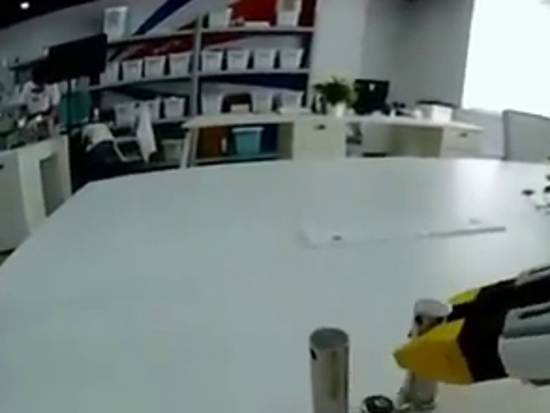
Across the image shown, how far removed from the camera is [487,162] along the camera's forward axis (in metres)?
1.16

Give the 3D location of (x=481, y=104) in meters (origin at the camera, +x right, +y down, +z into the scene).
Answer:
(2.126, -1.199, 3.813)

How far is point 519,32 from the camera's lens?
3152mm

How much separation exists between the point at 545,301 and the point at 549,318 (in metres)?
0.04

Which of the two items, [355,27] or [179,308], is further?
[355,27]

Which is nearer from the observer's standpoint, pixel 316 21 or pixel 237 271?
pixel 237 271

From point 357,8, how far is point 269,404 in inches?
234.80

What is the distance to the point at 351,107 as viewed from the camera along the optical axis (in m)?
3.48

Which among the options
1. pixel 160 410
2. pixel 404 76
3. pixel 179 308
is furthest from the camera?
pixel 404 76

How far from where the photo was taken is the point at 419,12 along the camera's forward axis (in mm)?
5101

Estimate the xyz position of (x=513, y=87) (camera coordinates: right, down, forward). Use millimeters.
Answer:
(2192, -1280, 3277)

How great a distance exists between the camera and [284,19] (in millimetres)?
5038

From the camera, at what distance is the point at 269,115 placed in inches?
135.40

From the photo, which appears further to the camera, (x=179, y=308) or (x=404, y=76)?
(x=404, y=76)

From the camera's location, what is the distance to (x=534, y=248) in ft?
1.43

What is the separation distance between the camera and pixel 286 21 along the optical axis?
5.05 meters

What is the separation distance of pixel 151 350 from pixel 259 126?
478.1 centimetres

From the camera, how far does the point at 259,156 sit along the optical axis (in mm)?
4893

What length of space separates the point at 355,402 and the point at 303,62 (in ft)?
17.80

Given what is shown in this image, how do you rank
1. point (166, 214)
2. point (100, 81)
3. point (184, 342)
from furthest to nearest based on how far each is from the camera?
point (100, 81), point (166, 214), point (184, 342)

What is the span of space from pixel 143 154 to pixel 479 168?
4023mm

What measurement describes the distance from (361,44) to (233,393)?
19.029 feet

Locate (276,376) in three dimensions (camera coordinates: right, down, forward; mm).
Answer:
(-3, 111, 248)
